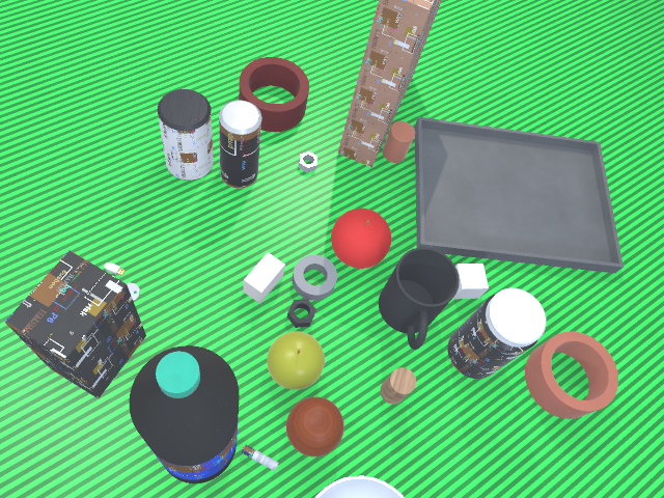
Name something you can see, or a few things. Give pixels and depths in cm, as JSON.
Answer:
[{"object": "ball", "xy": [314, 426], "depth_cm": 66.6}, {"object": "can", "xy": [240, 143], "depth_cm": 76.4}, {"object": "nut", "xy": [297, 320], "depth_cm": 77.0}, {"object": "battery", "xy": [259, 458], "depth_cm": 69.6}]

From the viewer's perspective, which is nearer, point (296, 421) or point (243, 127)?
point (296, 421)

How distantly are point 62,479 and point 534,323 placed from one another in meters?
0.547

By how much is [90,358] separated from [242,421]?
196 millimetres

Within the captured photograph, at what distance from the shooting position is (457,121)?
3.212 feet

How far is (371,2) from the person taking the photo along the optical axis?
107.3 cm

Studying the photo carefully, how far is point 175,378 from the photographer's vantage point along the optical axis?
16.78 inches

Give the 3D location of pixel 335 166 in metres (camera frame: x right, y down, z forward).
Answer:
(0.005, -0.123, 0.905)

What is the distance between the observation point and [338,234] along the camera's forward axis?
787 millimetres

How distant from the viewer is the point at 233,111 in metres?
0.756

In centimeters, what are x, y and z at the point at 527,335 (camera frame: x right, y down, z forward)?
(21.4, 9.5, 66.5)

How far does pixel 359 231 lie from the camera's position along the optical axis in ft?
2.547

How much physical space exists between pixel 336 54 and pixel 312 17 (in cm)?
8.9

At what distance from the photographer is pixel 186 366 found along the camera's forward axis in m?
0.431

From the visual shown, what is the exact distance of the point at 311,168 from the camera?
88.7 cm

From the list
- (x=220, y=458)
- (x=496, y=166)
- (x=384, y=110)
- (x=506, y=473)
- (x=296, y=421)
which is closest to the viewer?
(x=220, y=458)

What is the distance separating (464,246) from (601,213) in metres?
0.250

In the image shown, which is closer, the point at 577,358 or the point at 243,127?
the point at 243,127
